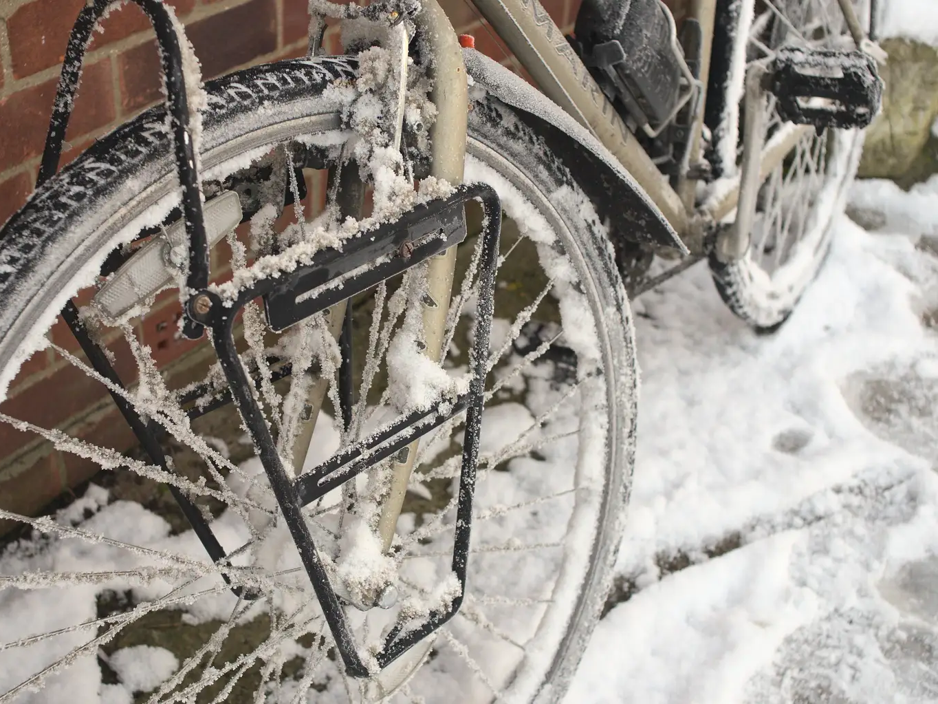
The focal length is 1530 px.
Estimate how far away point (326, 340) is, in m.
1.194
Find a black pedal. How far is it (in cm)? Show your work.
Location: (826, 87)
Edges: (771, 78), (880, 96)
Apparent size = √((880 − 771)² + (96 − 78)²) = 110 px
Real size ≈ 11.2 cm
Distance = focal length × real size ÷ apparent size = 1530 × 11.2 ÷ 110 = 155.8 cm
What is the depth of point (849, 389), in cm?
182.7
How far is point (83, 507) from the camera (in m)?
1.573
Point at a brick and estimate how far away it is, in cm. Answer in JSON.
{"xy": [2, 133], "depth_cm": 134.7}
